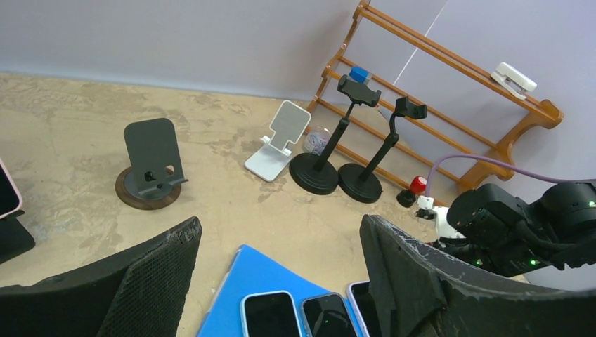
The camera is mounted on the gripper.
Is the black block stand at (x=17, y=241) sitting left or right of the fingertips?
left

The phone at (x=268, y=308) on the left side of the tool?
yes

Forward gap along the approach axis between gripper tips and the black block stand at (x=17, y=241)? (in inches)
3.7

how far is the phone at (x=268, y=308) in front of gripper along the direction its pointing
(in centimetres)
5.2

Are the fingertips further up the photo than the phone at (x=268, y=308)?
yes

